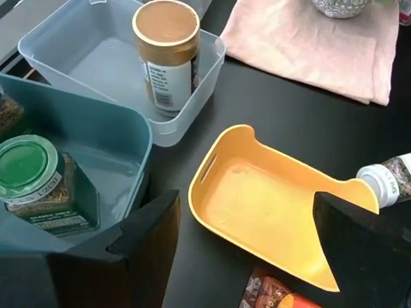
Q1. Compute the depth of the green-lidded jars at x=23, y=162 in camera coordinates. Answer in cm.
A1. Roughly 18.1 cm from the viewpoint.

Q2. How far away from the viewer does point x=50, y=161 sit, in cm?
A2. Its depth is about 18.3 cm.

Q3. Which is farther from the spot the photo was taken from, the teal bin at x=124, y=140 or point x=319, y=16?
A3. Point x=319, y=16, I'd say.

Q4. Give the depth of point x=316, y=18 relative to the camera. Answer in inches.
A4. Close to 16.3 in.

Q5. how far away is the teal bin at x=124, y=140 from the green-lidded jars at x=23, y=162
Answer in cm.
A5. I'd say 10.9 cm.

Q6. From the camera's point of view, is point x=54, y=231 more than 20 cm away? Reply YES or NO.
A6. YES

